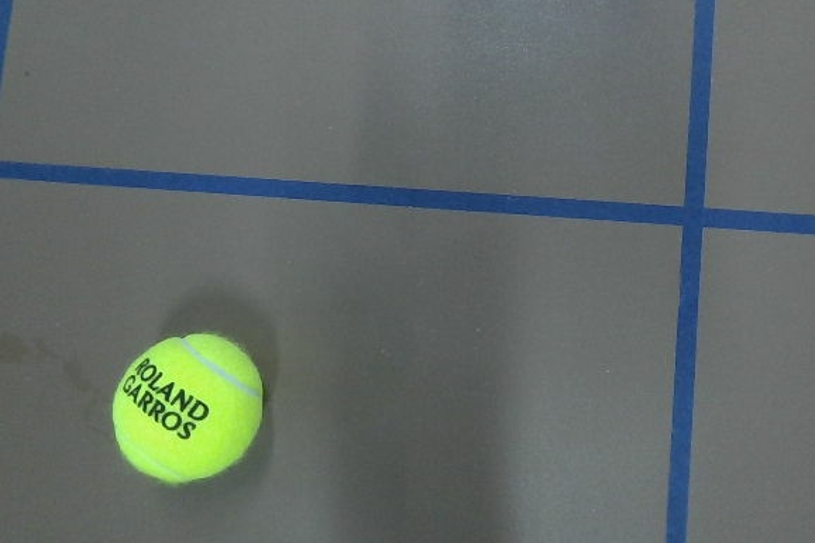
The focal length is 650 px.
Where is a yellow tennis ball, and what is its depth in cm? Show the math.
Position in the image: (189, 398)
Opposite edges: (174, 337), (202, 476)
Size in pixels = √((202 - 174)² + (476 - 337)²) = 142 px
Real size ≈ 6.6 cm
Depth = focal length · real size / size in pixels = 650 · 6.6 / 142 = 30.2 cm
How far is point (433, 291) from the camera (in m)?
0.349
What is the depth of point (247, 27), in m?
0.370
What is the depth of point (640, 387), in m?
0.336
